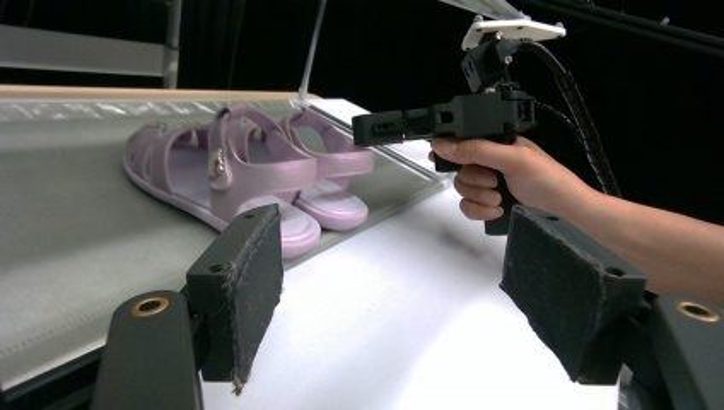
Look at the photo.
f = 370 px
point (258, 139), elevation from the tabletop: 2.0 in
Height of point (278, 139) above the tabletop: 2.3 in
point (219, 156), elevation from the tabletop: 2.3 in
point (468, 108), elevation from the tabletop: 4.6 in
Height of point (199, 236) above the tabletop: 0.0 in
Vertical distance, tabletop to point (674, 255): 2.9 in
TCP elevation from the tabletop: 4.1 in
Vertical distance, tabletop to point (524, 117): 4.9 in
